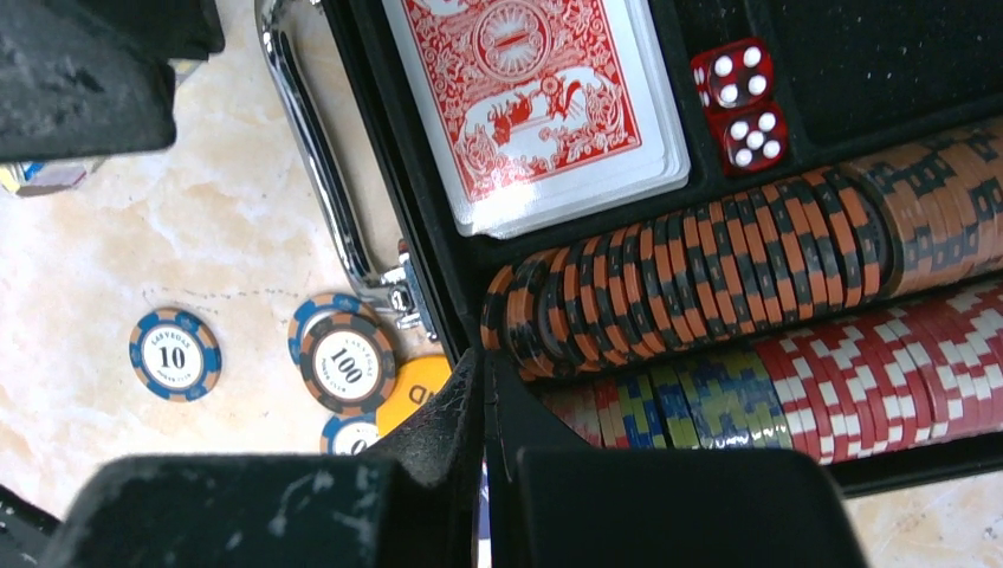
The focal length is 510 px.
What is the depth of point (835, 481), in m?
0.151
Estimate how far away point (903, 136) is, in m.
0.137
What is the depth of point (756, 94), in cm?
13.8
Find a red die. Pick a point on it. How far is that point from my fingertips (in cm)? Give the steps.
Where the fingertips would meet: pixel (488, 358), depth ≈ 14.9 cm
Red die: pixel (732, 68), depth ≈ 13.8 cm
Forward = object depth - fingertip depth = 13.8 - 14.9 = -1.1 cm
Right of the fingertips ≈ 6.7 cm
Down from the fingertips ≈ -8.0 cm
Straight-line distance = sqrt(forward^2 + right^2 + down^2) = sqrt((-1.1)^2 + 6.7^2 + (-8.0)^2) = 10.5 cm
